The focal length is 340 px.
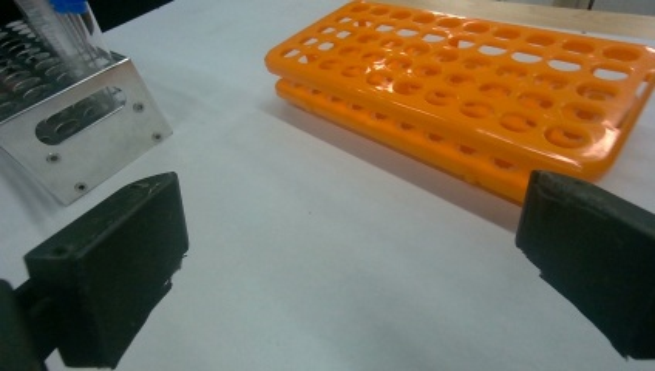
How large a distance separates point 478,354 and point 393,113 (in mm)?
138

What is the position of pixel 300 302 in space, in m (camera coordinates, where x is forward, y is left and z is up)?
(0.178, 0.014, -0.062)

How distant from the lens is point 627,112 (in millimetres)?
169

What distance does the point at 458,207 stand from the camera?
0.20 m

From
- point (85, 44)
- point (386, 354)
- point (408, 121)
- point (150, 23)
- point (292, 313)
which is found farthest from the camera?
point (150, 23)

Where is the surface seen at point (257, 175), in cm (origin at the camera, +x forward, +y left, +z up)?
(25.1, 5.2, 0.7)

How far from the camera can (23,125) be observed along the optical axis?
0.22 metres

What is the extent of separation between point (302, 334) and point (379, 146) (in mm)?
144

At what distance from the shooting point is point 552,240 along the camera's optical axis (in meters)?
0.07

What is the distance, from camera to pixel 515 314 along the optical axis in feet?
0.52

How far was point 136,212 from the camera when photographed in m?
0.07

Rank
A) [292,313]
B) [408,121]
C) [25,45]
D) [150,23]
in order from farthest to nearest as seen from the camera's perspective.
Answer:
[150,23], [25,45], [408,121], [292,313]

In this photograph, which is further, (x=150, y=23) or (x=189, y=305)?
(x=150, y=23)

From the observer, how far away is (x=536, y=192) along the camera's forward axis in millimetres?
76

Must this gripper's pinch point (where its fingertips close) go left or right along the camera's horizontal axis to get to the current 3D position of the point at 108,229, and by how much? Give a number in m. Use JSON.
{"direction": "left", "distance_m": 0.049}

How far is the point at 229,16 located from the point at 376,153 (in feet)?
1.24

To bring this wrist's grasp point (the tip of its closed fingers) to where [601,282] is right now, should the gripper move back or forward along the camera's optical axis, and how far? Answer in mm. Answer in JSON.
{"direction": "back", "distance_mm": 48}

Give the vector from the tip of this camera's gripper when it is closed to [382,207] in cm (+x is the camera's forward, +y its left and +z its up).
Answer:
(10.0, -2.6, -0.8)

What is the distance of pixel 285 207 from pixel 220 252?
0.05m

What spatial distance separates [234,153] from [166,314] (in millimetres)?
132

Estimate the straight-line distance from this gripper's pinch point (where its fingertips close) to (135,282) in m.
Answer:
0.07

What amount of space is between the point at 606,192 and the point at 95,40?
1.027ft

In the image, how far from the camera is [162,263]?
0.07 meters

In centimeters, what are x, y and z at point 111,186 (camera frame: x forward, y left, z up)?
(26.8, 17.3, -0.1)

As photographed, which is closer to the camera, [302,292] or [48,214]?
[302,292]

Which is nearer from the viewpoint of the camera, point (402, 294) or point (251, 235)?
point (402, 294)

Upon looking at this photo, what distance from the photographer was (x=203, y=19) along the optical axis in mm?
499
